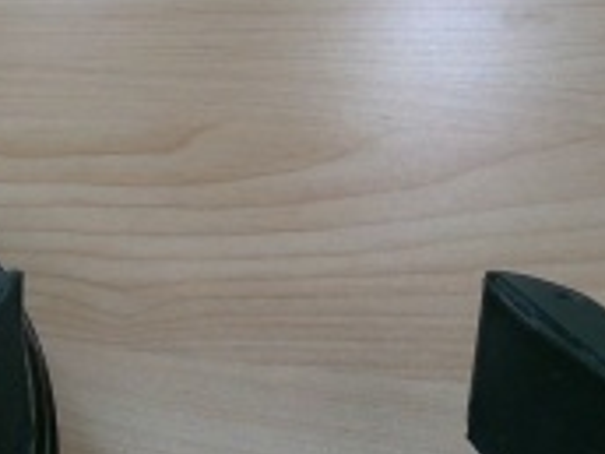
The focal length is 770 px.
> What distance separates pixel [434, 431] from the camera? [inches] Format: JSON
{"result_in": 6.9}
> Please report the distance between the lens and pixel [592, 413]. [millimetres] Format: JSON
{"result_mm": 81}
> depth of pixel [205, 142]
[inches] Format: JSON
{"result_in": 9.4}
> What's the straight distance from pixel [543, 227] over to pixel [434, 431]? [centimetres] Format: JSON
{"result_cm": 6.9}
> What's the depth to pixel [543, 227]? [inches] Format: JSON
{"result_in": 8.5}
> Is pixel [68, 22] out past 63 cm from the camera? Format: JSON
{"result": false}
